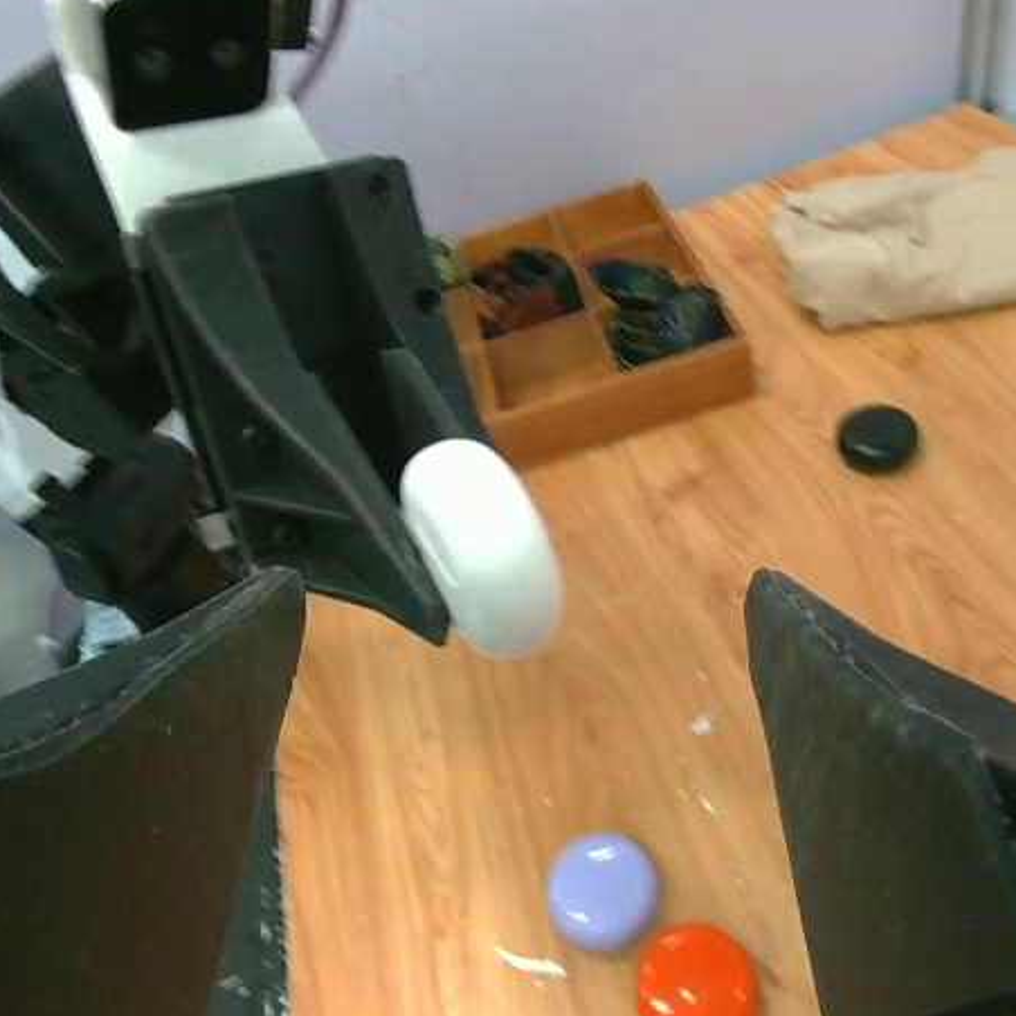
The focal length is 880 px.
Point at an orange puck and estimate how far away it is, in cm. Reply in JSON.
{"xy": [693, 976], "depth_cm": 34.6}
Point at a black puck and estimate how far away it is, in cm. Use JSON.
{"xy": [877, 437], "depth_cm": 52.5}
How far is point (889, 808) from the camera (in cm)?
8.8
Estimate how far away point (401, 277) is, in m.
0.229
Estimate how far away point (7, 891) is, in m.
0.071
